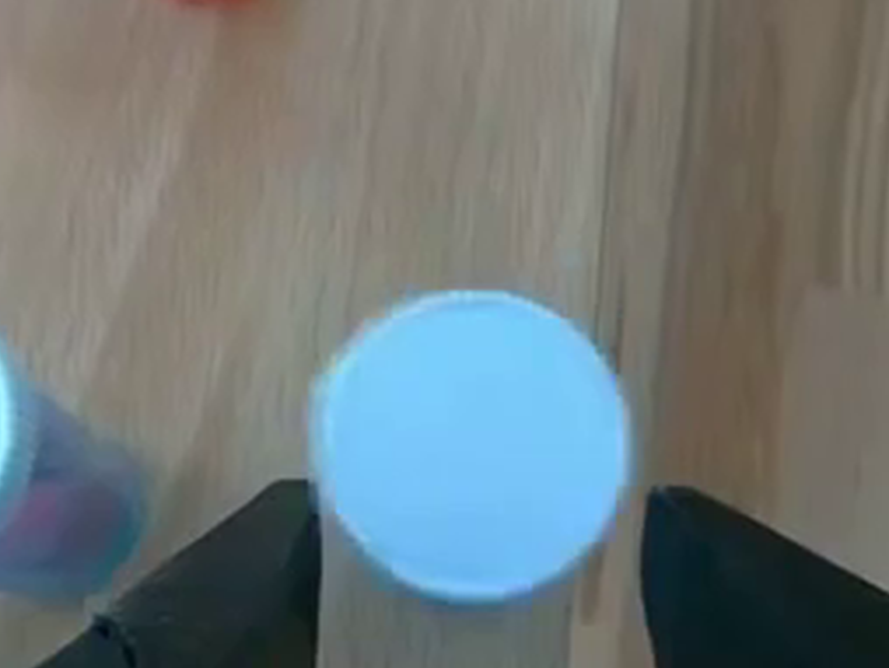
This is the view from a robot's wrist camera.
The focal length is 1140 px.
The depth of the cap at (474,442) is 9.8 centimeters.
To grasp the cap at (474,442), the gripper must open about 2.7 centimeters.
